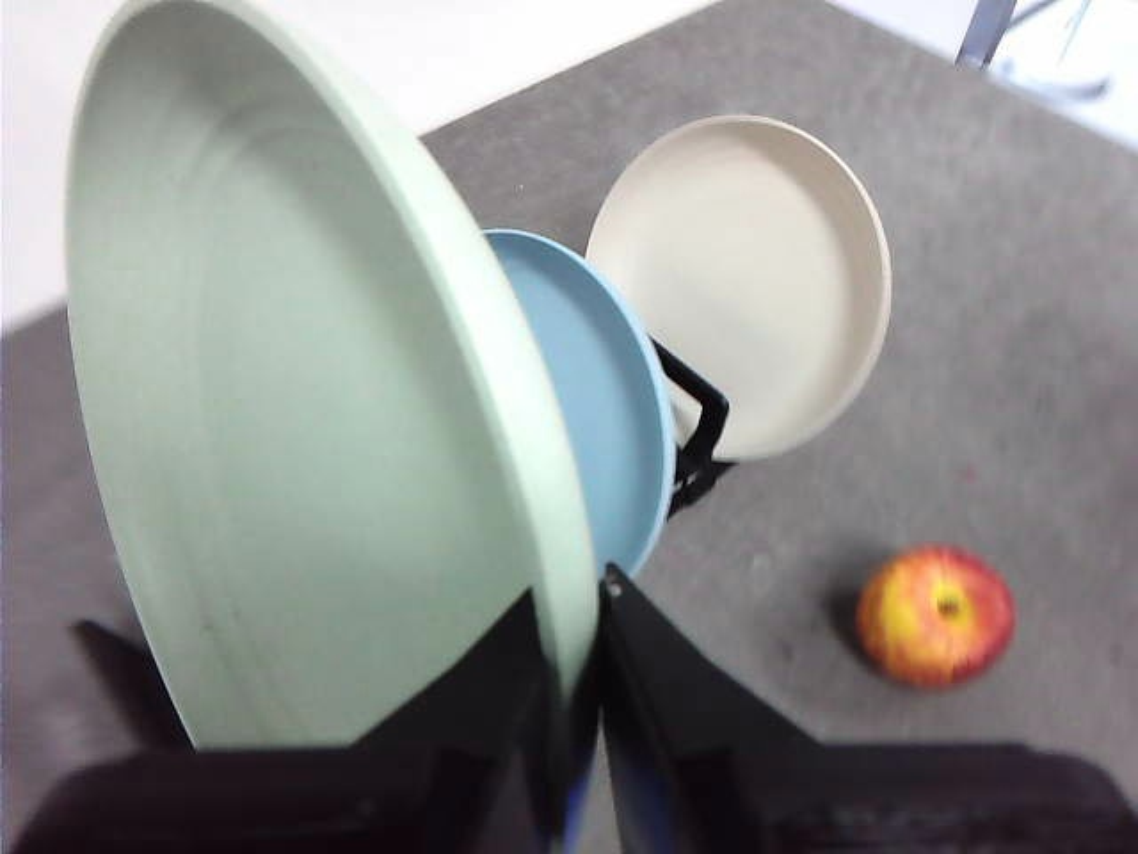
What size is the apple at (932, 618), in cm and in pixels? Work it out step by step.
Physical size ≈ 7.5 cm
Edge pixels: (882, 669), (986, 564)
Apparent size = sqrt((986 - 882)^2 + (669 - 564)^2) = 148 px
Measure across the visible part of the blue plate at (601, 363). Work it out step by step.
Physical size ≈ 14.3 cm
Edge pixels: (554, 243), (654, 541)
Apparent size = sqrt((654 - 554)^2 + (541 - 243)^2) = 314 px
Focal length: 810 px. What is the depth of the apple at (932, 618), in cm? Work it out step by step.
Distance = focal length * physical size / apparent size = 810 * 7.5 / 148 = 41.0 cm
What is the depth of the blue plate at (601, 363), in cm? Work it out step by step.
Distance = focal length * physical size / apparent size = 810 * 14.3 / 314 = 36.9 cm
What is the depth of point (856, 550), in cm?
49.3
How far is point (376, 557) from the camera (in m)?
0.175
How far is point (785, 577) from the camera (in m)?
0.481
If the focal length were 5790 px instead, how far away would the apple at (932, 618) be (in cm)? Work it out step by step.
Distance = focal length * physical size / apparent size = 5790 * 7.5 / 148 = 293.4 cm
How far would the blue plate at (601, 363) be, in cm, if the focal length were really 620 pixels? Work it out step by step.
Distance = focal length * physical size / apparent size = 620 * 14.3 / 314 = 28.2 cm
